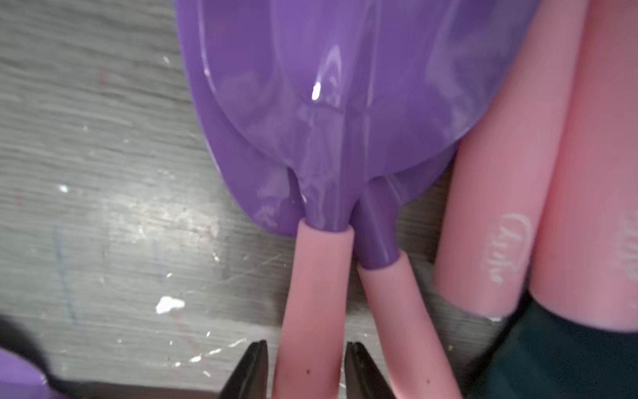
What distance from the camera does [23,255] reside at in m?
0.083

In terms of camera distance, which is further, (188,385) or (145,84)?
(188,385)

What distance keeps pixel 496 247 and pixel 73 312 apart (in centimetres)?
14.5

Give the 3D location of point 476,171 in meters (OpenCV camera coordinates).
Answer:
(0.045, -0.008, 0.077)

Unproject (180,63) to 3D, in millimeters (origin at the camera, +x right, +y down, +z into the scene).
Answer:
(-37, -34, 70)

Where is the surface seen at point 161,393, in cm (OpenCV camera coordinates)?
(-6.9, 8.0, 11.1)

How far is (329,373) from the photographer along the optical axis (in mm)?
76

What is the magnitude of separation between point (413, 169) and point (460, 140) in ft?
0.055

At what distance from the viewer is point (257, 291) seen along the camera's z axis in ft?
0.322

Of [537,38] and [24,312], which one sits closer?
[537,38]

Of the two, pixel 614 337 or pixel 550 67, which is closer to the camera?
pixel 550 67

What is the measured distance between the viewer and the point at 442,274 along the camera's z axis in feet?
0.294

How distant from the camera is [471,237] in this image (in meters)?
0.081

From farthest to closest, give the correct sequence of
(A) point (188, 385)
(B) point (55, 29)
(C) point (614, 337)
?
1. (A) point (188, 385)
2. (C) point (614, 337)
3. (B) point (55, 29)

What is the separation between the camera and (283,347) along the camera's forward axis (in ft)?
0.252

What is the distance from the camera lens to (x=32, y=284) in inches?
3.42

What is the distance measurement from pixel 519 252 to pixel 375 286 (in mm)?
42

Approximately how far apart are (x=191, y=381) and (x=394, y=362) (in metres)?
0.088

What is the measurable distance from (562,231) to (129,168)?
12.7 centimetres

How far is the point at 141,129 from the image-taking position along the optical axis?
74 mm

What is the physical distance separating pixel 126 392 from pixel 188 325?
46 mm

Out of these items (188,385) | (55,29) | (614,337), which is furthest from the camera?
(188,385)

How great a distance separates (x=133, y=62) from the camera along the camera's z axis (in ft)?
0.224
